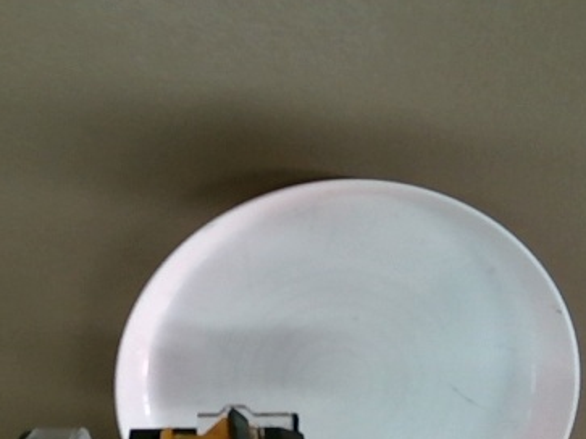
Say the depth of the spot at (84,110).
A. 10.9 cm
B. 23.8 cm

B. 23.8 cm

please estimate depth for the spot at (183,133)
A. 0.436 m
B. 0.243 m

B. 0.243 m

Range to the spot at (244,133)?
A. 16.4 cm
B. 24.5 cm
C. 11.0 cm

B. 24.5 cm

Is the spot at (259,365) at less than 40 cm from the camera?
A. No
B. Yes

B. Yes

